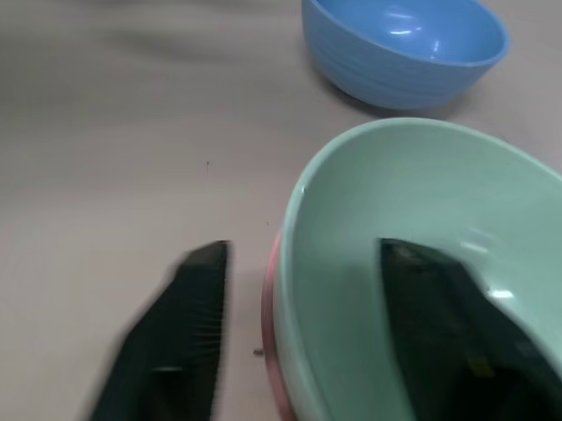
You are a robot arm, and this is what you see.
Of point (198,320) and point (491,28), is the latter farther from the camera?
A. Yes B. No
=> A. Yes
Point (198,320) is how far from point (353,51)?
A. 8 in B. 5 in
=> A. 8 in
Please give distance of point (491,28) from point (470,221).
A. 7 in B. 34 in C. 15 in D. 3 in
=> A. 7 in
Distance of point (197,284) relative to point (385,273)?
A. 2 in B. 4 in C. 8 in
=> A. 2 in
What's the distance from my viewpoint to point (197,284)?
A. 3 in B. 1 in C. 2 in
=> A. 3 in
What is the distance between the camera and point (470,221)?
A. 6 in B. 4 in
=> A. 6 in
